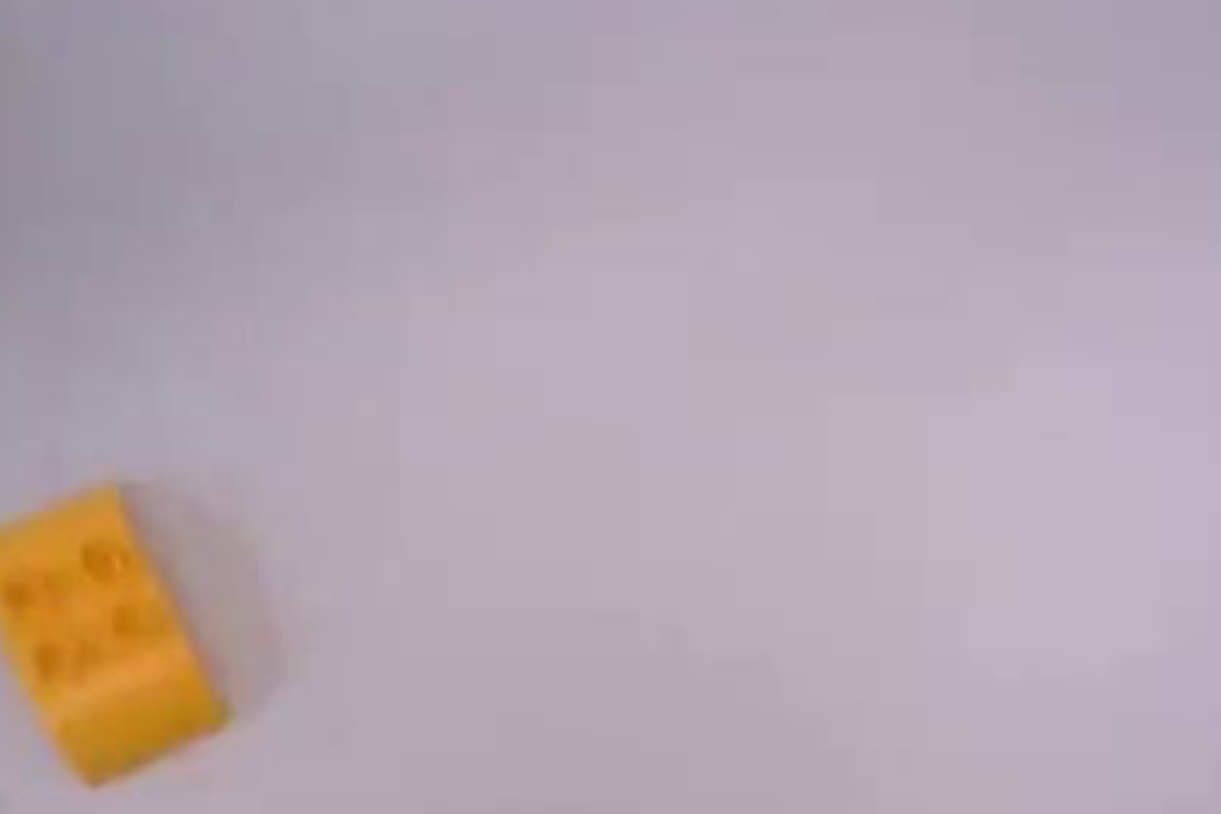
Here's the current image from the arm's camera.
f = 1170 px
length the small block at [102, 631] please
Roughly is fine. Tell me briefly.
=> The longest measurement of the small block at [102, 631] is around 6cm.
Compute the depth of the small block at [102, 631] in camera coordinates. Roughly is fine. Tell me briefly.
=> The distance from the camera to the small block at [102, 631] is 24cm.
